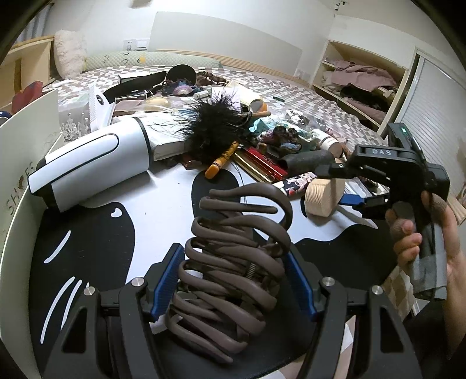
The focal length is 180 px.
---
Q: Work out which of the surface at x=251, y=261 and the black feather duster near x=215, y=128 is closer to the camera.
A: the surface at x=251, y=261
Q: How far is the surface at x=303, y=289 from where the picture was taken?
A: 7.3 cm
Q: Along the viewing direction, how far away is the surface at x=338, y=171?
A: 19.2 cm
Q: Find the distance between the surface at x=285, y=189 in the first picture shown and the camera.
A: 21.8 cm
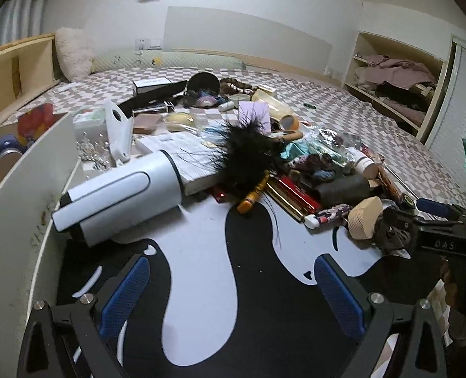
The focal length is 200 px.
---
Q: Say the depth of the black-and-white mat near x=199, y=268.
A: 17.6 cm
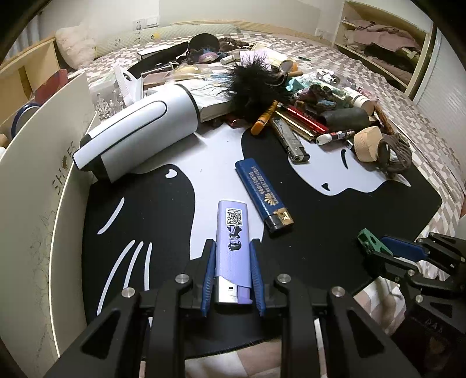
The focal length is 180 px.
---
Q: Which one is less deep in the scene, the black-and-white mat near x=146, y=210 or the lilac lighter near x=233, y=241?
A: the lilac lighter
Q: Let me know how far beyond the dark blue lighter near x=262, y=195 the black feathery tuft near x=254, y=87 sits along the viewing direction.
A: 5.4 cm
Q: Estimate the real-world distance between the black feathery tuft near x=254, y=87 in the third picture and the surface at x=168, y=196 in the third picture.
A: 17.8 cm
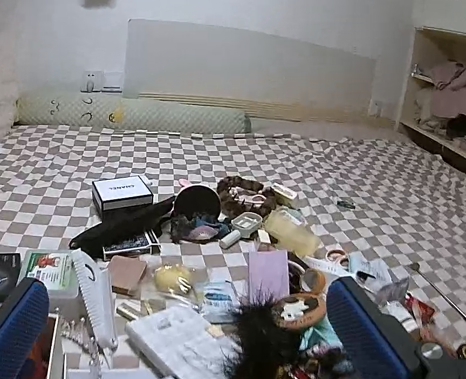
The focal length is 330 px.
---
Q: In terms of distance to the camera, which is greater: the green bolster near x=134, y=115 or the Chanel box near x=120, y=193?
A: the green bolster
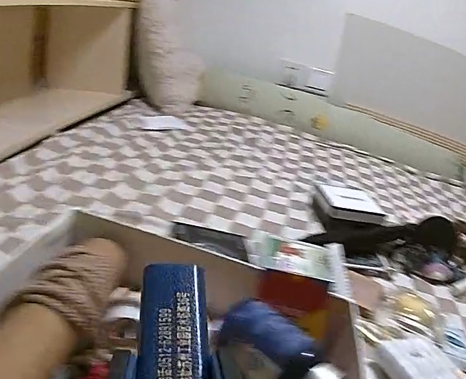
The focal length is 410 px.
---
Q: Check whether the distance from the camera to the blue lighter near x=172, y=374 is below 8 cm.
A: nope
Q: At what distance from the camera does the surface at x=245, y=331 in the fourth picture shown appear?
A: 39.1 cm
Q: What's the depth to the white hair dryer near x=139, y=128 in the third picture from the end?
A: 14.5 cm
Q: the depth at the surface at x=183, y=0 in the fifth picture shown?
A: 128.5 cm
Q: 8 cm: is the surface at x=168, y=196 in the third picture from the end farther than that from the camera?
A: yep
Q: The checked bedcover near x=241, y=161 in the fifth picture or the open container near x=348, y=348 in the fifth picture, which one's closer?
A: the open container
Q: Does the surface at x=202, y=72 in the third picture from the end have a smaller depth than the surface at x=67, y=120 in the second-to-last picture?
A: yep
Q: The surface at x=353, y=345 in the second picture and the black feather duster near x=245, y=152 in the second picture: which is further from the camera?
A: the black feather duster near x=245, y=152 in the second picture
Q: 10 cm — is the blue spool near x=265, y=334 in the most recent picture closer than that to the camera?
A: nope
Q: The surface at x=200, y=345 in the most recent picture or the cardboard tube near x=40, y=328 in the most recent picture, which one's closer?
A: the surface at x=200, y=345 in the most recent picture
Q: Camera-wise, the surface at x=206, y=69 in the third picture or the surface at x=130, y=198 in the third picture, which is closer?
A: the surface at x=130, y=198 in the third picture
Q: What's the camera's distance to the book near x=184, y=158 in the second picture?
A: 25.5 cm
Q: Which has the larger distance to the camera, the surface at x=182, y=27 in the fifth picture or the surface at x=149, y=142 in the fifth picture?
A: the surface at x=182, y=27 in the fifth picture
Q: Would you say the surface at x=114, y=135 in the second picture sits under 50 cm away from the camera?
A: yep
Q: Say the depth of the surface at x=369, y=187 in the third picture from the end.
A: 18.1 cm
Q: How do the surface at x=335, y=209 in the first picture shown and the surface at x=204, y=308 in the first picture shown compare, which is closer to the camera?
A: the surface at x=204, y=308 in the first picture shown
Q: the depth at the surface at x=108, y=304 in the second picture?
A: 5.8 cm
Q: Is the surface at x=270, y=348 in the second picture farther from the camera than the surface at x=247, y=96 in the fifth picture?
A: nope
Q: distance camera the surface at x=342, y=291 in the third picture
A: 6.3 cm
